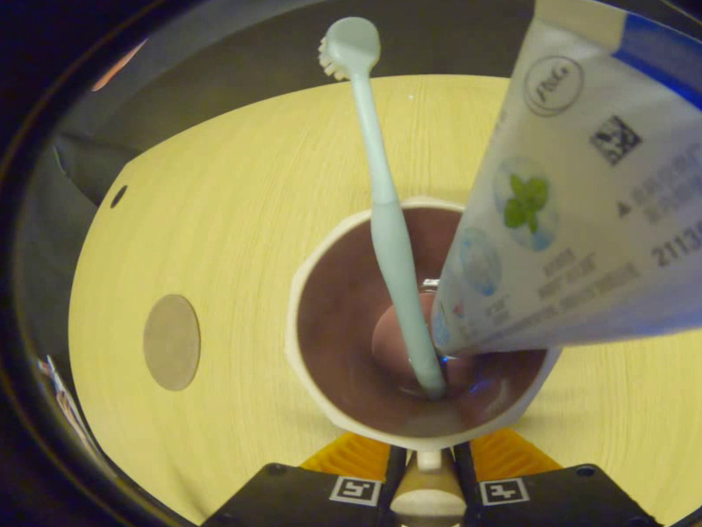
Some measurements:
Prompt: Please report the distance between the lens and the spot at pixel (235, 241).
1: 84 centimeters
2: 22 centimeters
3: 43 centimeters
4: 11 centimeters
Response: 2

Prompt: Could you check which is nearer to the camera, the spot at pixel (284, 414) or the spot at pixel (224, 249)?
1: the spot at pixel (284, 414)
2: the spot at pixel (224, 249)
Response: 1

Prompt: Camera distance of the spot at pixel (641, 346)?
1: 6 centimeters
2: 2 centimeters
3: 3 centimeters
4: 10 centimeters
Response: 4

Prompt: depth from camera for the spot at pixel (273, 321)
1: 12 centimeters
2: 18 centimeters
3: 26 centimeters
4: 8 centimeters
Response: 2

Prompt: For this image, determine the depth of the spot at pixel (295, 378).
1: 16 centimeters
2: 8 centimeters
3: 34 centimeters
Response: 1

